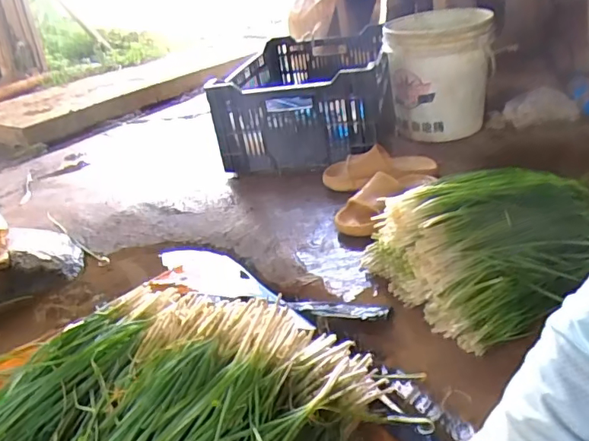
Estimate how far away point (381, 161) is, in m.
1.111
